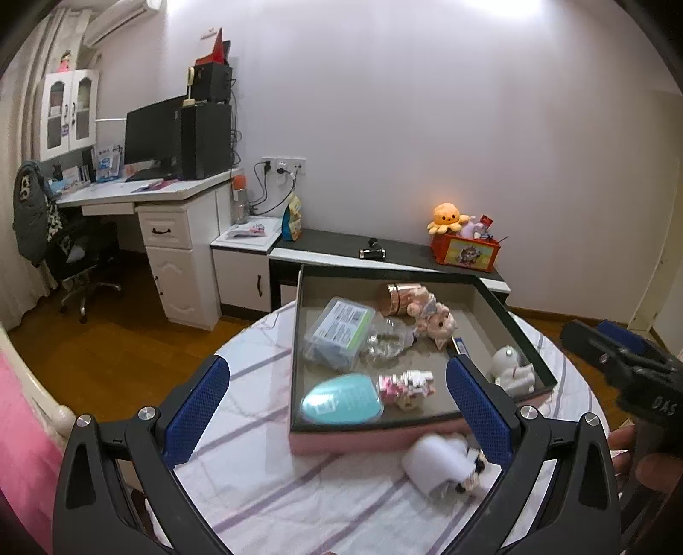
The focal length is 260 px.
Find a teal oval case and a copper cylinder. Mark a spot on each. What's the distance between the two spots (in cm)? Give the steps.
Teal oval case: at (345, 399), depth ≈ 20.9 cm
Copper cylinder: at (392, 295), depth ≈ 34.5 cm
Difference across the image ≈ 10.6 cm
Depth difference = 34.5 - 20.9 = 13.6 cm
Straight-line distance = √(difference across the image² + depth difference²) = √(10.6² + 13.6²) = 17.2 cm
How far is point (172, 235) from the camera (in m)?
0.961
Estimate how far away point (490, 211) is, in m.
1.275
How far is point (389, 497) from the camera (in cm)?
16.1
